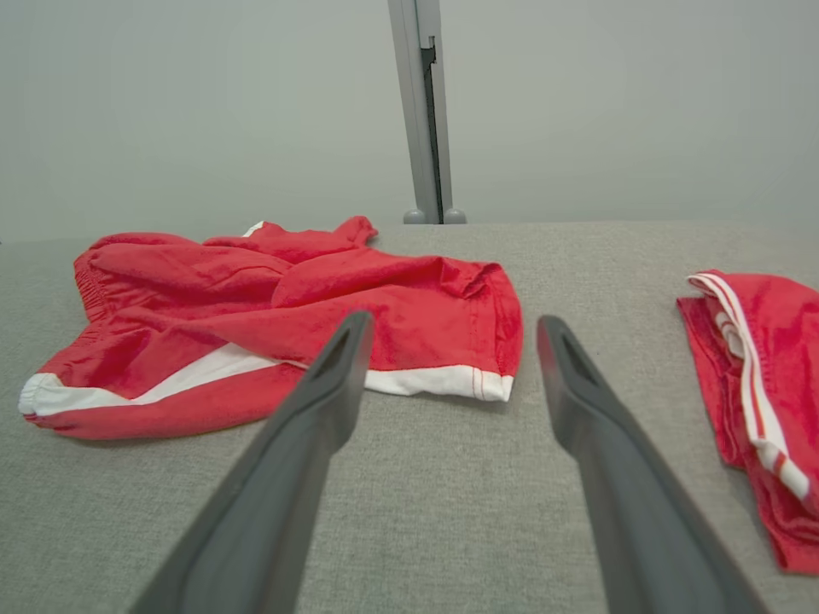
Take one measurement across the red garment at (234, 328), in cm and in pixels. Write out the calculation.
True size ≈ 28.9 cm
Edge pixels: (76, 340), (520, 308)
Size in the image = √((520 - 76)² + (340 - 308)²) = 445 px
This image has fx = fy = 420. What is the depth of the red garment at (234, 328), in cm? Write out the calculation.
Distance from the camera = focal length · true size / size in the image = 420 · 28.9 / 445 = 27.3 cm
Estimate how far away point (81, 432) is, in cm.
21.8
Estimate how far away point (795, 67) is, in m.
0.533
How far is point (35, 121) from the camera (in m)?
0.700
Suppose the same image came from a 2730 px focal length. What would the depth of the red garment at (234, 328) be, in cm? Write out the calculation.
Distance from the camera = focal length · true size / size in the image = 2730 · 28.9 / 445 = 177.3 cm
